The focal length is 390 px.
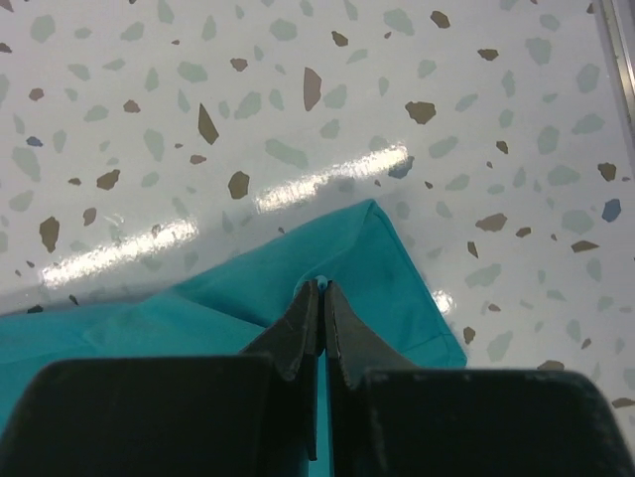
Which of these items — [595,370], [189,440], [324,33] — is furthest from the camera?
[595,370]

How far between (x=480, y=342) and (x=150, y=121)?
0.899 ft

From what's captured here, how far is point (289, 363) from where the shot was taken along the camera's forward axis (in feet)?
0.24

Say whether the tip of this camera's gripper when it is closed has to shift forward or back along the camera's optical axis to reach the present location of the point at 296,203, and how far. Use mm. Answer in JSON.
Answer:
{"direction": "forward", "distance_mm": 116}

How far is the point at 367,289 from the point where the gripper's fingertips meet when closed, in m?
0.09

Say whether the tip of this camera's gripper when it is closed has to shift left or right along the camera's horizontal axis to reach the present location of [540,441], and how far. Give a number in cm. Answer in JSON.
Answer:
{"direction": "right", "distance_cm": 1.8}

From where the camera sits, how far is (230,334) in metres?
0.22

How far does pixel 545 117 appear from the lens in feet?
0.83

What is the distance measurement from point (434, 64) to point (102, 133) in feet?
0.74

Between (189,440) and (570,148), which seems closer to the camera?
(189,440)

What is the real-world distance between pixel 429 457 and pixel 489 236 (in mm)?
259

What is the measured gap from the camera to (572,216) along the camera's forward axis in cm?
26.2

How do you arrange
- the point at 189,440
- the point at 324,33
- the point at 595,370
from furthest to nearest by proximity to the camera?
1. the point at 595,370
2. the point at 324,33
3. the point at 189,440

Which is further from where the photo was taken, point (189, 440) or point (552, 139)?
point (552, 139)

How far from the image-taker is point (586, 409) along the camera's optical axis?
3.1 centimetres

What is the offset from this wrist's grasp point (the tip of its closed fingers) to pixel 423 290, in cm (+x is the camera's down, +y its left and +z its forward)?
(1.3, -6.7, 11.4)

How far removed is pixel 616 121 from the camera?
254 millimetres

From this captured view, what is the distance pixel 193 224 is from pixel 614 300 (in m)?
0.30

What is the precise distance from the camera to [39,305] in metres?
0.28

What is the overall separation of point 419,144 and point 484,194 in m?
0.06

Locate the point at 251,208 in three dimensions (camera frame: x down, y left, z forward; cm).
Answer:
(-2.5, 5.0, 26.7)

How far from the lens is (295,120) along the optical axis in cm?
25.9

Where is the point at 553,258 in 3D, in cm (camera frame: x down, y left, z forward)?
(1.0, -15.6, 26.6)

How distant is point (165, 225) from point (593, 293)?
0.989ft

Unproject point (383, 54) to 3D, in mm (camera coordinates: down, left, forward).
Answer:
(-124, -38, 252)

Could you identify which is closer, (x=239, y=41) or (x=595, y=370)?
(x=239, y=41)

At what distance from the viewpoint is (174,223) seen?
10.61 inches
